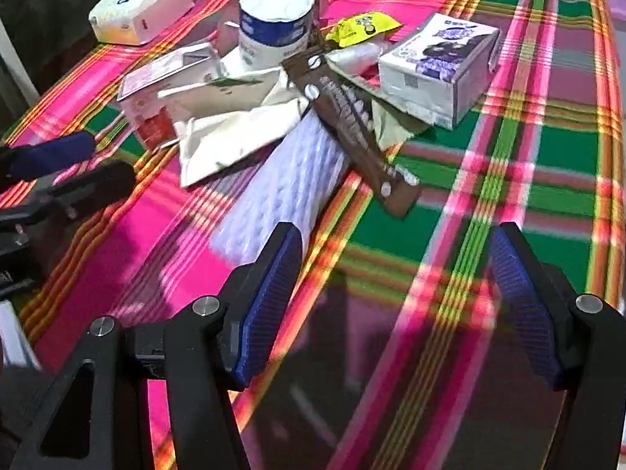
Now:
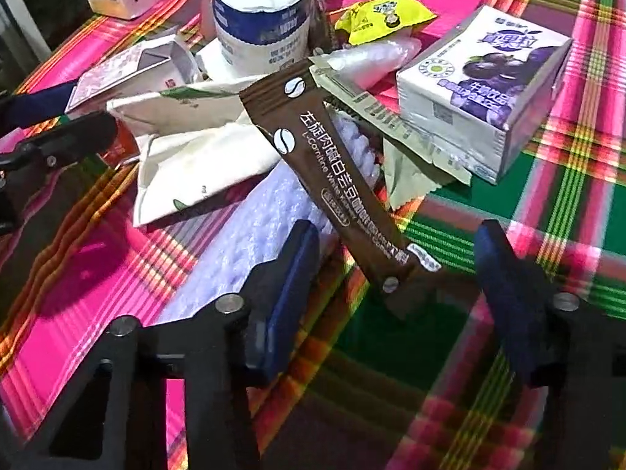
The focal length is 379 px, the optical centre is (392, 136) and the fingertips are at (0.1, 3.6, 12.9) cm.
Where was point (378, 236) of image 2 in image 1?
[375, 157]
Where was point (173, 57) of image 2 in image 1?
[211, 57]
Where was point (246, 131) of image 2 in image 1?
[270, 107]
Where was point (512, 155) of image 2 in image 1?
[462, 109]
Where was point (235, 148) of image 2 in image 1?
[263, 120]
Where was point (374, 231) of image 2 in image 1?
[372, 154]
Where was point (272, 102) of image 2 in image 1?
[301, 70]
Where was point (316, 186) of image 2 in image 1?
[332, 121]
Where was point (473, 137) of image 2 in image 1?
[433, 95]
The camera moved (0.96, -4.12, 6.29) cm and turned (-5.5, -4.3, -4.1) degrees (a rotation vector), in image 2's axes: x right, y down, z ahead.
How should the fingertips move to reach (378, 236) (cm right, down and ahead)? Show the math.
Match in image 1: (375, 157)
Lens distortion: small
Corrected for the turn = (375, 157) rotated by (5.5, 4.3, 4.1) degrees = (403, 120)
Parallax in y = 120 − 236 = -116 px
Pixels from centre = 120 − 136 = -16 px
Depth = (focal length × move down − pixels from centre × move ahead) ÷ parallax = (379 × (-4.12) − (-16) × 6.29) ÷ (-116) = (-1561.48 − (-100.64)) ÷ (-116) = -1460.84 ÷ (-116) = 12.6 cm
Right of the camera = (x − centre x) × depth ÷ focal length = (378 − 392) × 12.6 ÷ 379 = -0.5 cm
Down from the camera = (y − centre y) × depth ÷ focal length = (236 − 136) × 12.6 ÷ 379 = 3.3 cm
From the fingertips = (right, down, depth) − fingertips = (-0.5, 3.3, 12.6) − (0.1, 3.6, 12.9) = (-0.6, -0.3, -0.3) cm
Between the fingers? yes
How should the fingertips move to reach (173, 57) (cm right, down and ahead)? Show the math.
Match in image 1: (211, 57)
Lens distortion: too large to triangulate
Depth by eye ≈ 15.3 cm
Right of the camera ≈ -10.2 cm
Down from the camera ≈ -3.7 cm
From the fingertips = (right, down, depth) − fingertips = (-10.2, -3.7, 15.3) − (0.1, 3.6, 12.9) = (-10.3, -7.3, 2.4) cm
Between the fingers? no
